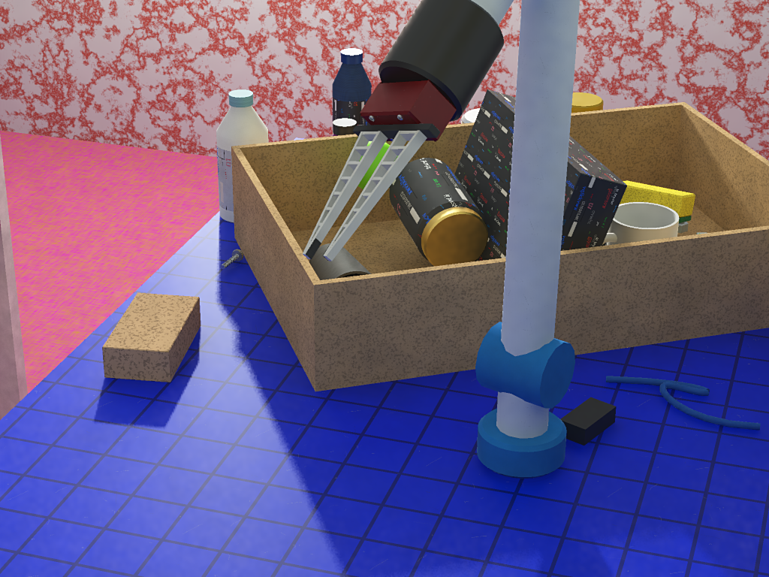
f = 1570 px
The spot at pixel 505,10 is at a depth of 4 ft.
Seen from the camera, of the spot at pixel 190,533 and the box located at 152,337 the further one is the box located at 152,337.
Between the block located at 589,420 and the spot at pixel 378,251, the nearer to the camera turns out to be the block located at 589,420.
When the bolt located at 235,257 and the spot at pixel 367,381 are compared by distance to the camera, the closer is the spot at pixel 367,381.
The depth of the spot at pixel 34,95 is 16 ft.
From the lens, the spot at pixel 294,296 is about 5 ft away.
